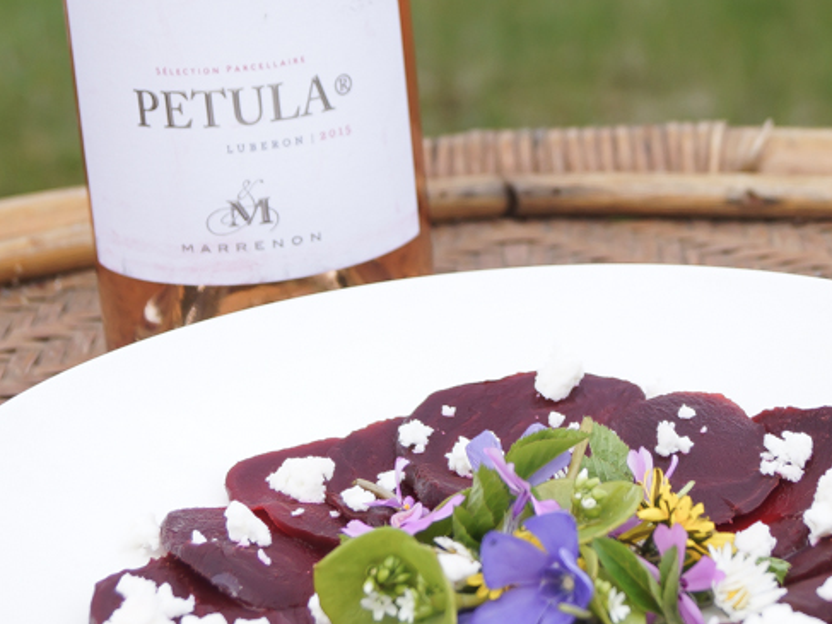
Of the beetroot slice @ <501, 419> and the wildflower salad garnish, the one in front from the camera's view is the wildflower salad garnish.
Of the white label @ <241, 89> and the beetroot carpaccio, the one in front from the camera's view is the beetroot carpaccio.
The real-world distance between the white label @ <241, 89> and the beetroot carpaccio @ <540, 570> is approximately 193 mm.
